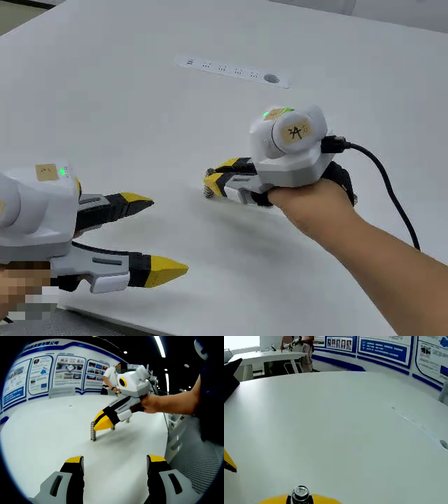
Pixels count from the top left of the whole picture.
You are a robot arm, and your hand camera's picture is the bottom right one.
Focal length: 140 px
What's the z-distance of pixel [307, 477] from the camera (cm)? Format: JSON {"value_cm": 18.1}
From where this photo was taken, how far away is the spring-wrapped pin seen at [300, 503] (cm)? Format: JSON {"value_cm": 10.1}
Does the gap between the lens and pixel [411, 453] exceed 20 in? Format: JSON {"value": false}
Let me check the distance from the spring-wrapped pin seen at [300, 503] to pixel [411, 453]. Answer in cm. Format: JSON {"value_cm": 25.1}
